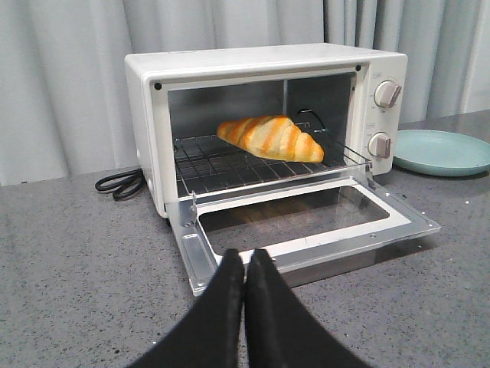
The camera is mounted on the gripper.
How much does the bread measure along its longest side in millimeters?
=> around 143 mm
Compute the norm of the vector from the oven at <320, 216> to the bread at <269, 137>. I need it in millimeters.
=> around 131 mm
i need the depth for the bread
I need it in millimeters.
=> around 485 mm
